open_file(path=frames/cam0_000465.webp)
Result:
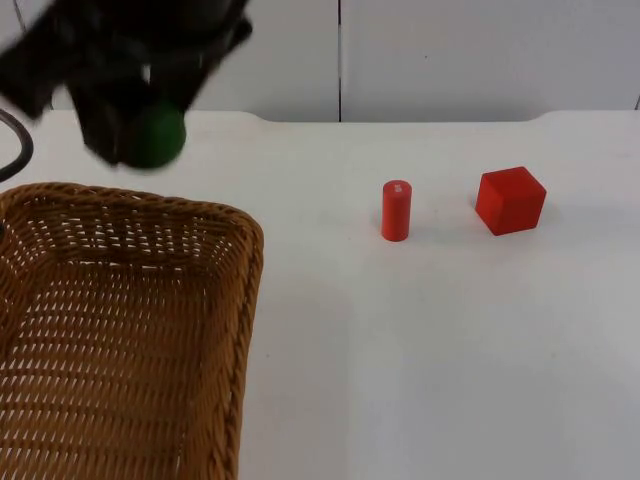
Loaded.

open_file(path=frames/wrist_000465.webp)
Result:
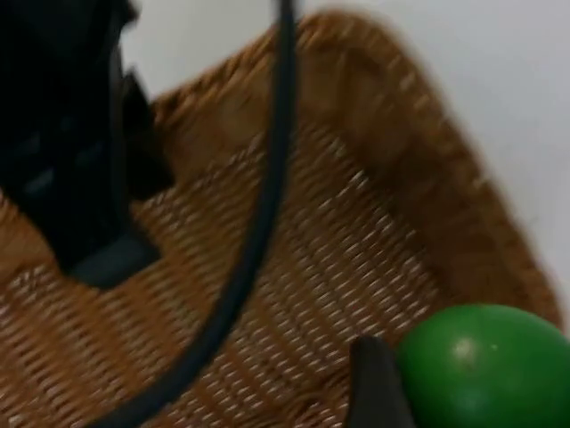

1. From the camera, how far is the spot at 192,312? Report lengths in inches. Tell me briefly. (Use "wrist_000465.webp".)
I'd say 13.6 inches.
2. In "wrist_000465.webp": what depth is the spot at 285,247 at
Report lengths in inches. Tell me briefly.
Somewhere near 13.5 inches.
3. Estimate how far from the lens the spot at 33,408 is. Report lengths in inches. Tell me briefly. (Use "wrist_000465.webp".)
It's roughly 13.3 inches from the lens.
